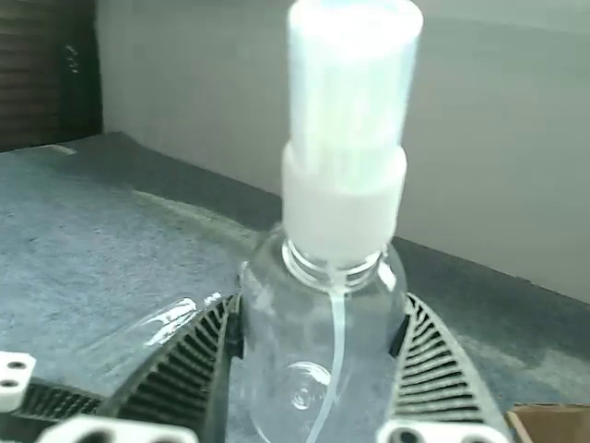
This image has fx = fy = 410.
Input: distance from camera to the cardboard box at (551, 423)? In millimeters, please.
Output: Approximately 249 millimeters
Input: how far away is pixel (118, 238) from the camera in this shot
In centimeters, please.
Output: Approximately 43.3 centimeters
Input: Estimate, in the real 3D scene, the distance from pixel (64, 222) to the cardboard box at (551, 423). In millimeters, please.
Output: Approximately 470 millimeters
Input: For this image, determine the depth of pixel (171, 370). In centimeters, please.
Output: Approximately 8.7 centimeters
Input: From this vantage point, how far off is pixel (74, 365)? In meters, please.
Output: Approximately 0.286 meters
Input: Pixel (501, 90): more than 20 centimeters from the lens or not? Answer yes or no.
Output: Yes
